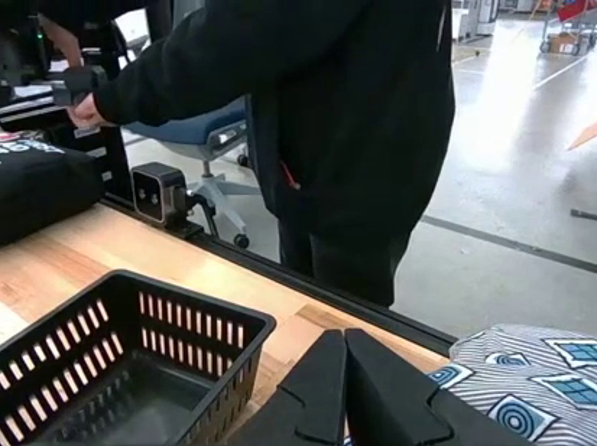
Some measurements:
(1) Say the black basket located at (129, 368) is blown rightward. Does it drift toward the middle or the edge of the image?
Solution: The middle.
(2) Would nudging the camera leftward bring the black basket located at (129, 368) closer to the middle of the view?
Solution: Yes.
